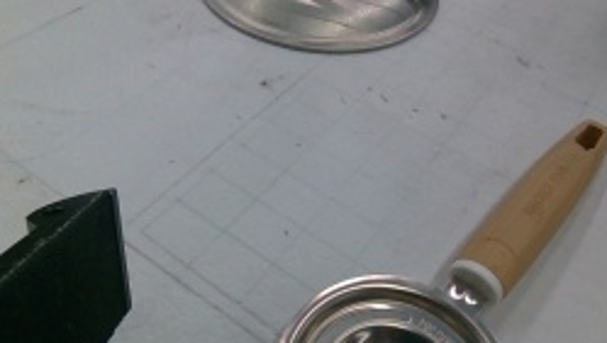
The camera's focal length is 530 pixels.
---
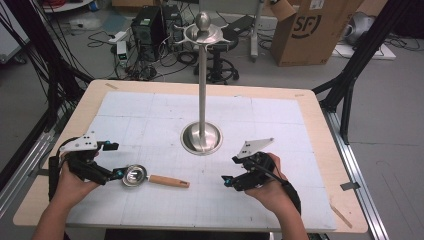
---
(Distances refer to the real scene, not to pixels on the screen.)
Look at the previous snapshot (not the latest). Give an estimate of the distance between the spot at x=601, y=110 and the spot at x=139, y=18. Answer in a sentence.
The 3D distance between the spot at x=601, y=110 and the spot at x=139, y=18 comes to 0.250 meters.
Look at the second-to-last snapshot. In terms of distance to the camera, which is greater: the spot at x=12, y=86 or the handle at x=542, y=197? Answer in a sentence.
Of the spot at x=12, y=86 and the handle at x=542, y=197, the camera is farther from the spot at x=12, y=86.
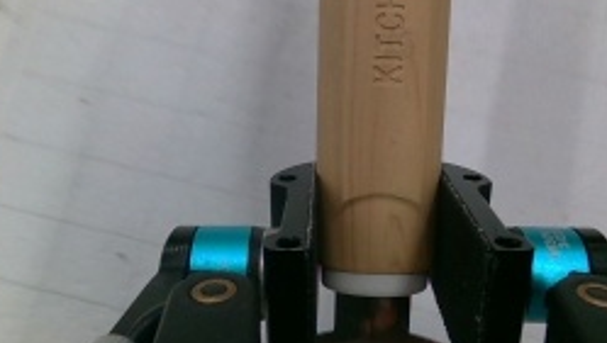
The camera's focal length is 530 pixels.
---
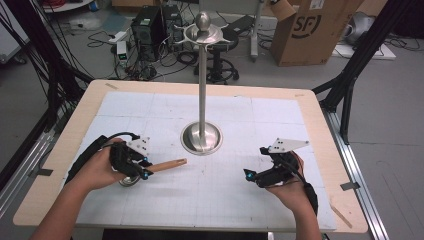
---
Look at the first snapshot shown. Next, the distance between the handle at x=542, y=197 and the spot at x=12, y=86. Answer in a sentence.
The straight-line distance between the handle at x=542, y=197 and the spot at x=12, y=86 is 0.235 meters.
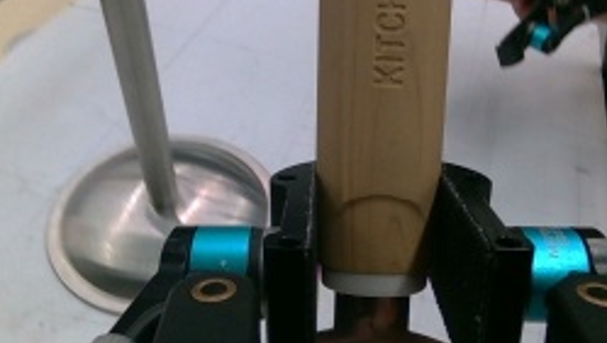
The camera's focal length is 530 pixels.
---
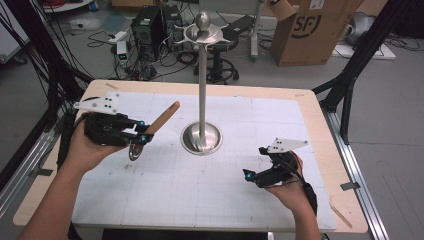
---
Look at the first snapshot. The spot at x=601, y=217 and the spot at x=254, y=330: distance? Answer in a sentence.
The spot at x=254, y=330 lies at a distance from the spot at x=601, y=217 of about 0.155 meters.
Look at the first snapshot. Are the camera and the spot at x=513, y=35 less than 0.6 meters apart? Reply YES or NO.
YES.
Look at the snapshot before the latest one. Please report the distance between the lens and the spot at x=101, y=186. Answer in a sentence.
Seen from the camera, the spot at x=101, y=186 lies at a depth of 0.360 meters.
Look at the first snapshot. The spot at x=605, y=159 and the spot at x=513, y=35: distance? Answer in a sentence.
The distance separating the spot at x=605, y=159 and the spot at x=513, y=35 is roughly 0.101 meters.
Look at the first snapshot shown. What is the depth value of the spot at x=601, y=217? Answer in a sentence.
The camera sees the spot at x=601, y=217 at a depth of 0.222 meters.
